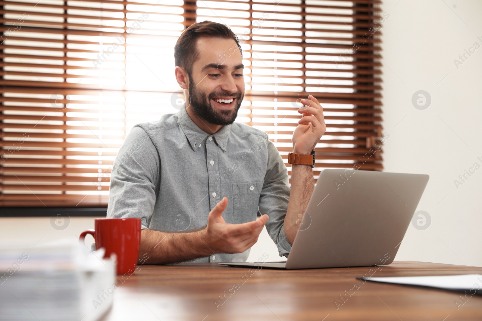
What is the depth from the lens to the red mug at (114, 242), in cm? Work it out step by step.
Opposite edges: (79, 239), (140, 239)
Real size across the view ≈ 11.4 cm
Size in pixels = 140 - 79 = 61 px
Focal length ≈ 400 px
Depth = focal length × real size / size in pixels = 400 × 11.4 / 61 = 74.8 cm
